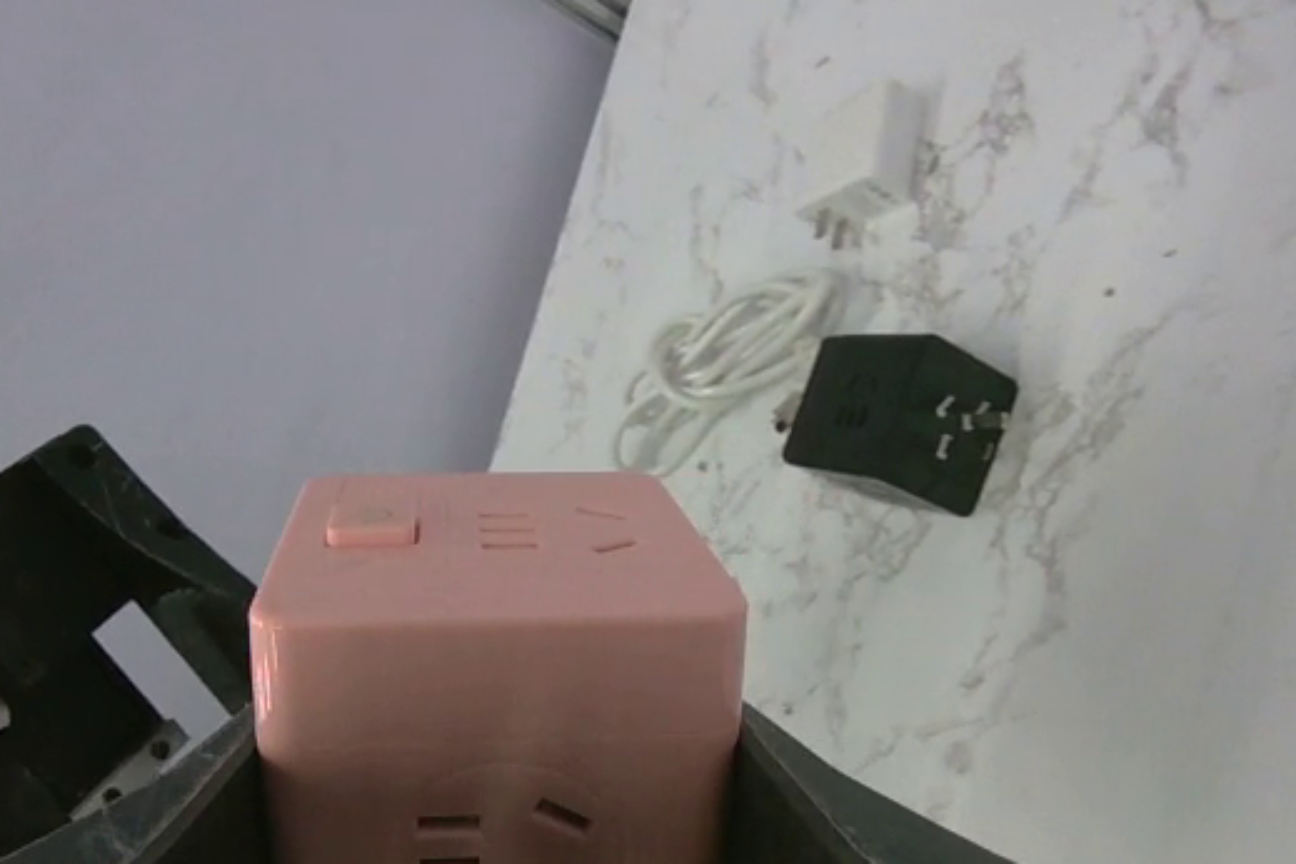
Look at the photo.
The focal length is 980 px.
Question: Would a person facing the camera see the black cube adapter @ (902, 415) to the left of the small pink adapter @ (498, 657)?
Answer: Yes.

Question: If something moved straight from the lens to each object at the same pace, which trip, to the small pink adapter @ (498, 657) or the black cube adapter @ (902, 415), would be quicker?
Answer: The small pink adapter.

Question: Towing the small pink adapter @ (498, 657) and the black cube adapter @ (902, 415) away from the lens together, is the black cube adapter @ (902, 415) the trailing one?
Answer: No.

Question: If you stood in front of the camera facing into its lens, which hand would be on the side of the black cube adapter @ (902, 415): right or left?
Answer: Left.

Question: A horizontal line sweeps down the photo from the top edge. Which of the small pink adapter @ (498, 657) or the black cube adapter @ (902, 415) does it touch first?
Answer: The black cube adapter.

